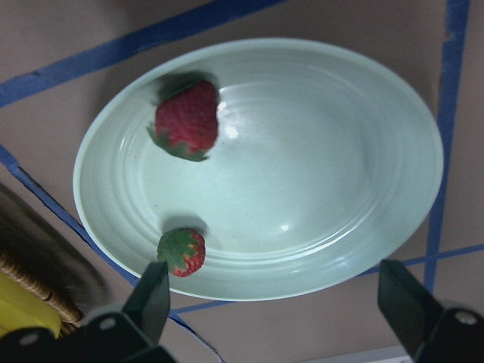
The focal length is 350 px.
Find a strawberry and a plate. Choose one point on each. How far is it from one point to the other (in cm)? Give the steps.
Strawberry: pixel (182, 245), depth: about 22.1 cm
Plate: pixel (320, 177), depth: about 20.8 cm
Difference in the image plane: about 9.4 cm
Depth difference = 22.1 - 20.8 = 1.3 cm
Total distance = sqrt(difference in the image plane^2 + depth difference^2) = sqrt(9.4^2 + 1.3^2) = 9.5 cm
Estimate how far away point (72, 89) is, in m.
0.17
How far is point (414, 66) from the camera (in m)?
0.17
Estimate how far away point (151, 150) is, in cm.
18.4
